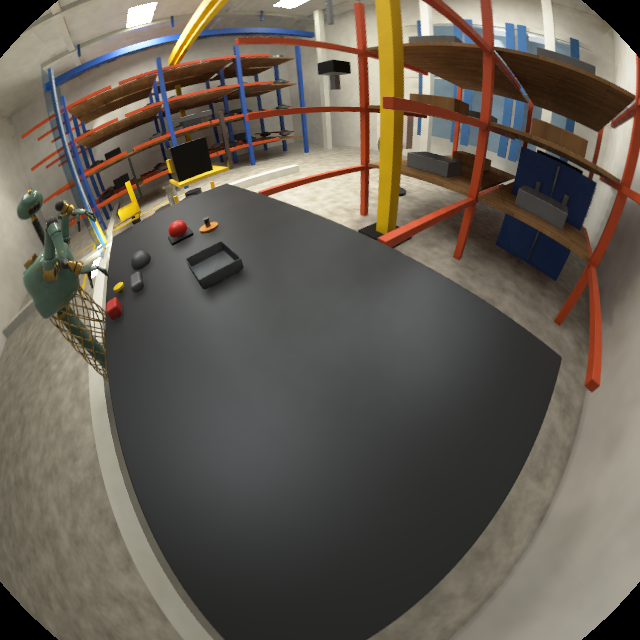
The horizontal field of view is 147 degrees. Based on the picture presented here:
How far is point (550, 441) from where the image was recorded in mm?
994

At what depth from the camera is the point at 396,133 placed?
1.762 metres

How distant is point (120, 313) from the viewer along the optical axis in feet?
2.571

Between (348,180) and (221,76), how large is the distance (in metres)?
6.290

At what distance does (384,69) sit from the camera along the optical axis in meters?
1.327

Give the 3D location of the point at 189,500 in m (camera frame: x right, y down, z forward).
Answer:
(-0.274, 0.379, 0.376)

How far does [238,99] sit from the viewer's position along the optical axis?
729.8 centimetres

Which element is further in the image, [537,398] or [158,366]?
[158,366]

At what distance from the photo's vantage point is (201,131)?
7.354 metres

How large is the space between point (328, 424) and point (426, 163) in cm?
290.3

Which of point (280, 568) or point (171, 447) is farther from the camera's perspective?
point (171, 447)

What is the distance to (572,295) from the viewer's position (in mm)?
1393

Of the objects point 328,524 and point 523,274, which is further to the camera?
point 523,274

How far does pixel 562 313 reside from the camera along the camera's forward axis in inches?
60.81

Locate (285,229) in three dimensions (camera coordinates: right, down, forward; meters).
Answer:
(-0.163, -0.427, 1.117)

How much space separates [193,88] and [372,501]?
1207.9cm

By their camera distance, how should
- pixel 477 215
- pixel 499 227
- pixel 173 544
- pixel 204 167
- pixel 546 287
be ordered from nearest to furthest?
pixel 173 544 → pixel 546 287 → pixel 204 167 → pixel 499 227 → pixel 477 215

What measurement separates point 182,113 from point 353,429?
9970mm

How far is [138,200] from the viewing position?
20.078ft

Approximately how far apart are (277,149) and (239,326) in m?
10.962

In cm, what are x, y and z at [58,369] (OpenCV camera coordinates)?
(-287.3, 54.4, 160.8)

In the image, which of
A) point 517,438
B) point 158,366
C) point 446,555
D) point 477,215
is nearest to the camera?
point 446,555

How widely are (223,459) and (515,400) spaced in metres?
0.708
